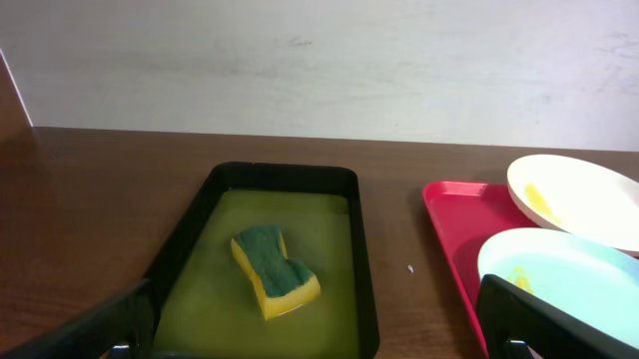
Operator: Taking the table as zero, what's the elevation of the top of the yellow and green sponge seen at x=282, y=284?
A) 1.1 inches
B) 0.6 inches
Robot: A)
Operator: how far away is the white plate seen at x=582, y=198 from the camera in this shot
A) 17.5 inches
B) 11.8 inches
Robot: A)
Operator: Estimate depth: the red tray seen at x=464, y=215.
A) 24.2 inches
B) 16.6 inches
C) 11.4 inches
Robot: B)
